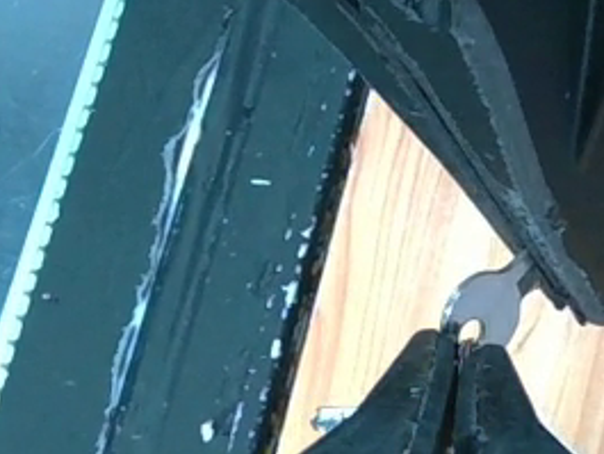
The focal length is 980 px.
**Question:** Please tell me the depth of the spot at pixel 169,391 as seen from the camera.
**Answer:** Roughly 418 mm.

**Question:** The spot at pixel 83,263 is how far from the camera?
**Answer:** Approximately 447 mm.

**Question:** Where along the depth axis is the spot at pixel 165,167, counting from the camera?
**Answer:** Estimated at 443 mm.

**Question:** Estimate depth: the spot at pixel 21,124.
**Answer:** Somewhere near 478 mm.

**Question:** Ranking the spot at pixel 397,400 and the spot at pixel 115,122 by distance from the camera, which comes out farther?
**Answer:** It's the spot at pixel 115,122.

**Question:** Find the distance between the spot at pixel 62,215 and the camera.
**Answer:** Its depth is about 457 mm.

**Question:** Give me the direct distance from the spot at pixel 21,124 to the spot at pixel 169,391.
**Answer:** ~147 mm

